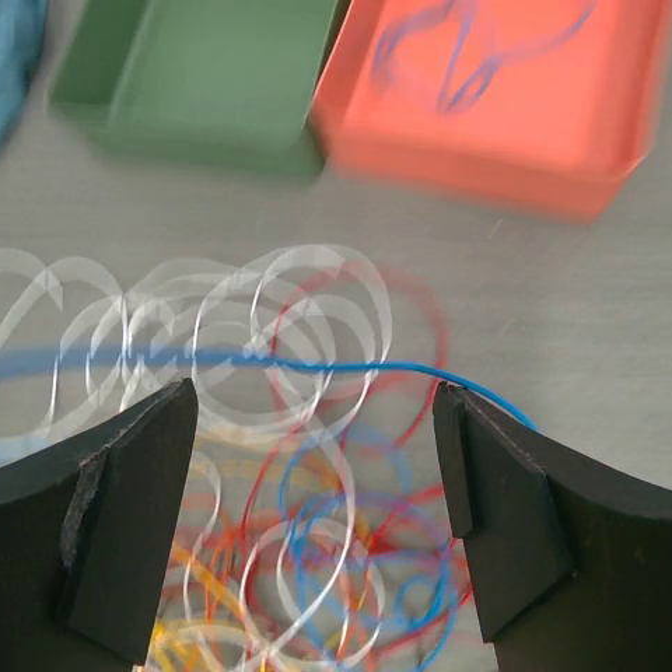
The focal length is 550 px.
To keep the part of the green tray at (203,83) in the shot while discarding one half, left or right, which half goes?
Right
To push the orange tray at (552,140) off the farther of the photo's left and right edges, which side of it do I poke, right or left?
Right
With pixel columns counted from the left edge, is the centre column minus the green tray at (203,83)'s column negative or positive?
Positive
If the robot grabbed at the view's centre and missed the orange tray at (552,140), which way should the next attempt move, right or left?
Right
